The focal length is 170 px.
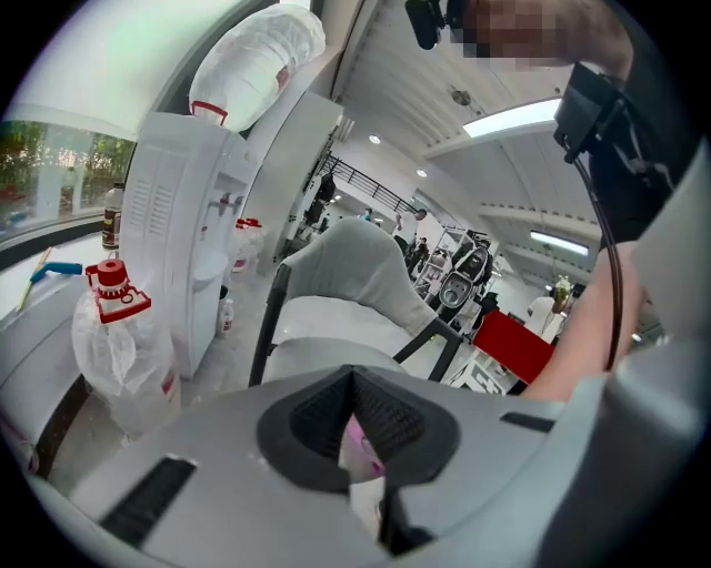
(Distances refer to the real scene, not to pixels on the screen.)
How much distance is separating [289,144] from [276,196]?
0.49 metres

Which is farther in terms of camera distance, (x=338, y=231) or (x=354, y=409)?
(x=338, y=231)

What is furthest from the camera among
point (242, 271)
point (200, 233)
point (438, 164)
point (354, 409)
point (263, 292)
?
point (438, 164)

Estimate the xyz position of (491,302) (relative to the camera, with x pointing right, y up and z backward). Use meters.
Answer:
(2.630, -0.306, -2.679)

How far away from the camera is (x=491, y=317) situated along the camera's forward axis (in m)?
1.09

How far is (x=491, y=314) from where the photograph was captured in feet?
3.60

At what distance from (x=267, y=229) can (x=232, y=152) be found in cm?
120.5

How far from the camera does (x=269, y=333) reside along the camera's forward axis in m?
0.21

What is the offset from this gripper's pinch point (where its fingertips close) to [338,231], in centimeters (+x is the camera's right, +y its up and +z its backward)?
(-5.3, 21.5, -36.7)

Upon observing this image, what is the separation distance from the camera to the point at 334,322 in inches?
58.70

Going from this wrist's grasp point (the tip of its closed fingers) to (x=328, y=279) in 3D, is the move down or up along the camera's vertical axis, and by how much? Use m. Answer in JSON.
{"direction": "up", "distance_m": 0.076}

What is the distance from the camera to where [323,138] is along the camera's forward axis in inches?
48.02

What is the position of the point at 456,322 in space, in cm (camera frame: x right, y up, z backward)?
(197.1, -69.6, -291.6)

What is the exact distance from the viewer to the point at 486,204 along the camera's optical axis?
9.877 feet

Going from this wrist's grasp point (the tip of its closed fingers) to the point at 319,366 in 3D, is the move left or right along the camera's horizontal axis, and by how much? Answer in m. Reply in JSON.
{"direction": "left", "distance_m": 0.087}

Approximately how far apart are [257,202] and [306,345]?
147.1cm

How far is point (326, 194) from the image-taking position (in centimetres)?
295.1

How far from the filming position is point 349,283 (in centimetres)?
56.1

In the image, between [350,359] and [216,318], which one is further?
[216,318]

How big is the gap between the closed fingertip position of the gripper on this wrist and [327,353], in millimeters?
344

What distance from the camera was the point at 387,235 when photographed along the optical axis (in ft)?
1.88

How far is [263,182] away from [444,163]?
10.305ft

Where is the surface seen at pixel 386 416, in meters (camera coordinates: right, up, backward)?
(0.017, -0.069, -0.075)

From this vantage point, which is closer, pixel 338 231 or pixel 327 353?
pixel 327 353

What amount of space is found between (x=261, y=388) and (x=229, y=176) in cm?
51.9

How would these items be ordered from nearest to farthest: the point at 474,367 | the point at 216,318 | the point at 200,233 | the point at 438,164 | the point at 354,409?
the point at 354,409 → the point at 474,367 → the point at 200,233 → the point at 216,318 → the point at 438,164

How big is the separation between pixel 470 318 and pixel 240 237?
340.2 cm
